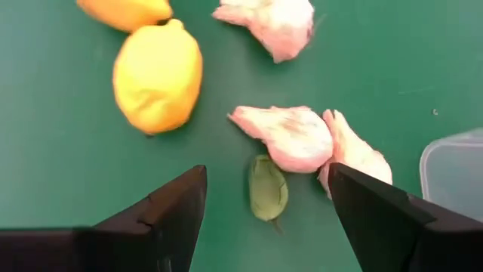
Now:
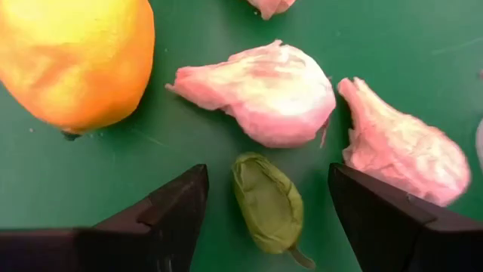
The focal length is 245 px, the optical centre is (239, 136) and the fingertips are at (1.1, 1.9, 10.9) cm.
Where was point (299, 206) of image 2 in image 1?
[285, 196]
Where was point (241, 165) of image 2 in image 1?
[257, 161]
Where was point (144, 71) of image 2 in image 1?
[194, 96]
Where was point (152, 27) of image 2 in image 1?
[201, 70]
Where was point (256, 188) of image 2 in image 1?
[262, 179]
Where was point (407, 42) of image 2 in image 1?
[381, 84]
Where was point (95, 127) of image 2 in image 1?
[163, 132]
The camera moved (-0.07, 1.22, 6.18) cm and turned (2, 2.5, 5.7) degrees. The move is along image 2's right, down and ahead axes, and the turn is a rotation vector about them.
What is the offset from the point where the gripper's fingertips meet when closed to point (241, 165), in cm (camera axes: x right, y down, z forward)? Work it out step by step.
In image 1: (257, 161)
Lens distortion: small
Without the rotation = (257, 161) rotated by (-2, -2.5, -5.7) degrees = (249, 168)
Parallax in x = 249 - 241 = 8 px, too small to triangulate
Depth by eye ≈ 11.4 cm
Right of the camera = (x - centre x) · depth / focal length = (241 - 239) · 11.4 / 245 = 0.1 cm
Down from the camera = (y - centre y) · depth / focal length = (165 - 136) · 11.4 / 245 = 1.3 cm
Offset = (right, down, depth) - fingertips = (0.1, 1.3, 11.4) - (1.1, 1.9, 10.9) = (-1.0, -0.6, 0.5) cm
Between the fingers? maybe
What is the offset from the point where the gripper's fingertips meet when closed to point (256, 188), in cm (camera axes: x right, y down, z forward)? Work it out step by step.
In image 1: (262, 179)
Lens distortion: small
Without the rotation = (262, 179) rotated by (-2, -2.5, -5.7) degrees = (256, 186)
Parallax in y = 186 - 188 = -2 px, too small to triangulate
Depth by eye ≈ 11.1 cm
Right of the camera = (x - centre x) · depth / focal length = (256 - 239) · 11.1 / 245 = 0.8 cm
Down from the camera = (y - centre y) · depth / focal length = (188 - 136) · 11.1 / 245 = 2.4 cm
Offset = (right, down, depth) - fingertips = (0.8, 2.4, 11.1) - (1.1, 1.9, 10.9) = (-0.3, 0.5, 0.2) cm
Between the fingers? yes
